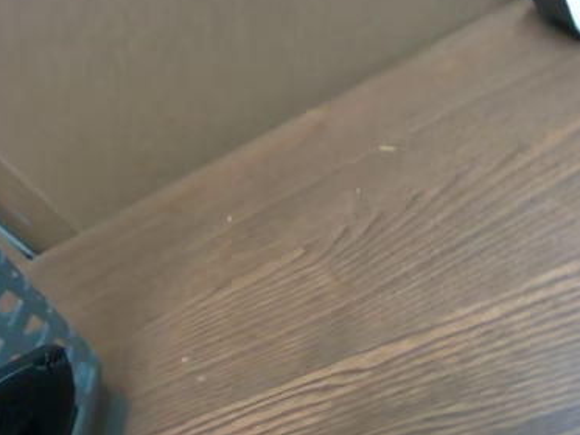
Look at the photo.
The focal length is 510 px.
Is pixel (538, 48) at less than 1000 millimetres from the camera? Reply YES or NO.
YES
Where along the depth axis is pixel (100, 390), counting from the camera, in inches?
15.3 inches
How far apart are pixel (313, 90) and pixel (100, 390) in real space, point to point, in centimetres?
39.9 centimetres
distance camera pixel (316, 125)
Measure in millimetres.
564 millimetres
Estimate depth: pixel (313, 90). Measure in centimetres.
61.5 centimetres
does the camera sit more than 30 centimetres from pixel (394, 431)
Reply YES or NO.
NO
